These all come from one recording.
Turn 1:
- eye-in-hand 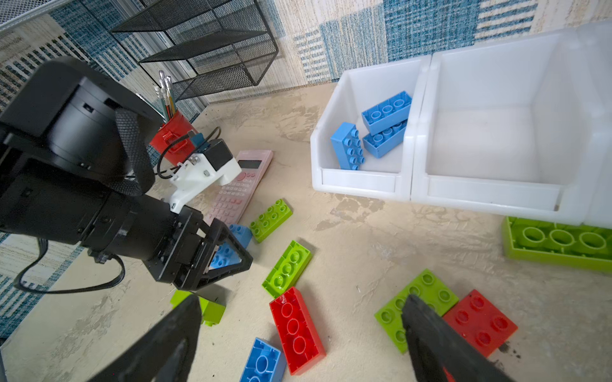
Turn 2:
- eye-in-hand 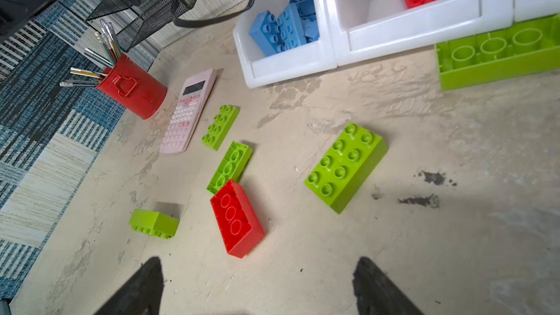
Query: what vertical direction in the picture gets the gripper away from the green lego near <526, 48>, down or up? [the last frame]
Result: Down.
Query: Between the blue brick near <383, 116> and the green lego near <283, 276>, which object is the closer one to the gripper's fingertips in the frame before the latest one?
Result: The green lego.
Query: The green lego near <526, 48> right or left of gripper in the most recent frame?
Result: Right.
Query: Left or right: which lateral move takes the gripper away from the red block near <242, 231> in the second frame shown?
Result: Right.
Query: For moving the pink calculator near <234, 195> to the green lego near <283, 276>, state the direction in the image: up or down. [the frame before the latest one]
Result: Down.
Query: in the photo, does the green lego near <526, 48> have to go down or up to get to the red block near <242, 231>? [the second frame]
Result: Down.
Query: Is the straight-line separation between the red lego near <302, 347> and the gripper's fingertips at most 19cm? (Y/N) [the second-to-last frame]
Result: Y.
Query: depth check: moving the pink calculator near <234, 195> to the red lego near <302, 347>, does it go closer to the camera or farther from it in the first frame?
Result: Closer.
